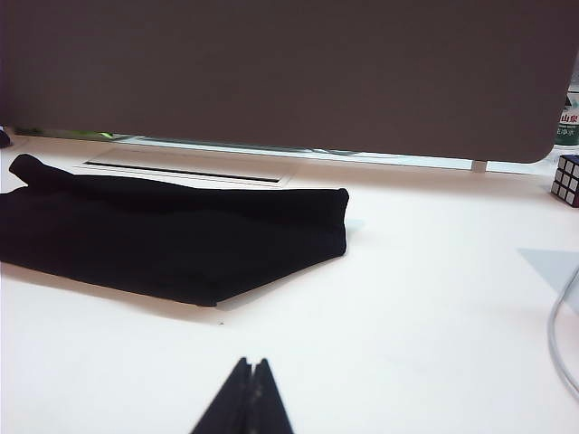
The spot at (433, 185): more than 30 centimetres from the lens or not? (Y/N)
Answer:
Y.
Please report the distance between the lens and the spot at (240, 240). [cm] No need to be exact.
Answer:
44 centimetres, roughly.
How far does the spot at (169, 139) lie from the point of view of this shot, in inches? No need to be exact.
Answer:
It's 34 inches away.
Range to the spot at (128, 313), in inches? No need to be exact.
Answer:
15 inches or so.
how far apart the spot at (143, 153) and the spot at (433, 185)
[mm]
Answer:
Around 545 millimetres.
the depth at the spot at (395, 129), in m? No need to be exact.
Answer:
That's 0.69 metres.
